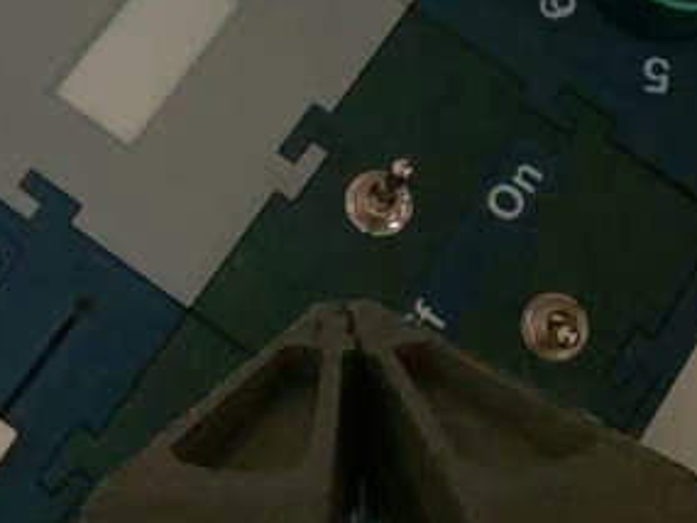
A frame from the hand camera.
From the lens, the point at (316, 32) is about 28 centimeters away.
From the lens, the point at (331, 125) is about 27 centimeters away.
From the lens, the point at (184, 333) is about 26 centimeters away.
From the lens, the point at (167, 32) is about 27 centimeters away.
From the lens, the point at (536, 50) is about 28 centimeters away.
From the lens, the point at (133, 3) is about 27 centimeters away.
